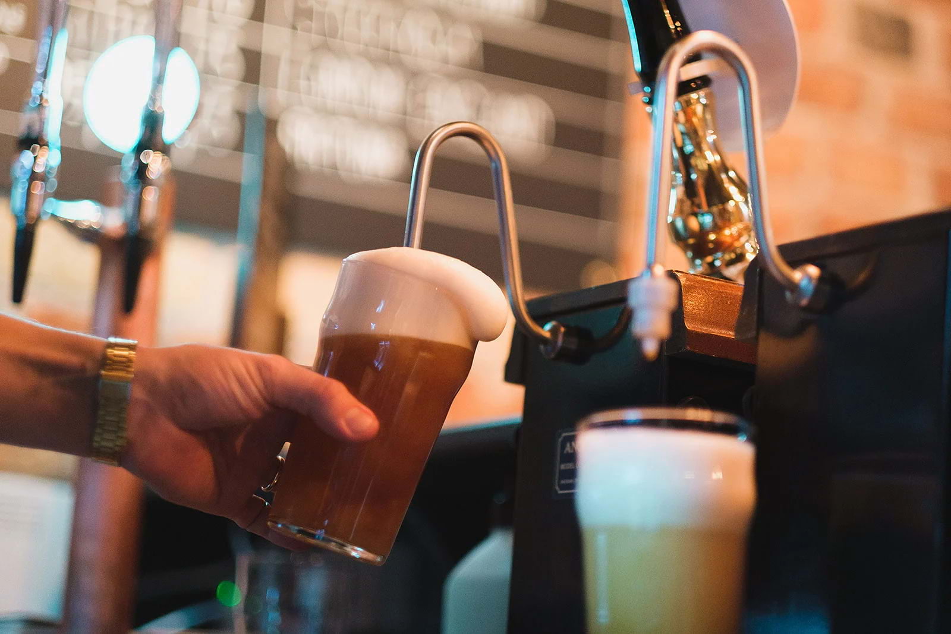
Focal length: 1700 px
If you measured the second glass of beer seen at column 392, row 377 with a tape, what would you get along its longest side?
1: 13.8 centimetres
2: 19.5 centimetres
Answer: 1
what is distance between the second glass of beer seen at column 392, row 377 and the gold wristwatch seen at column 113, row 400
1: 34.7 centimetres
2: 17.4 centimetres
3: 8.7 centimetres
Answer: 2
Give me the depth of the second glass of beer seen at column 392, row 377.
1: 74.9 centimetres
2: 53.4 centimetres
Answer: 1
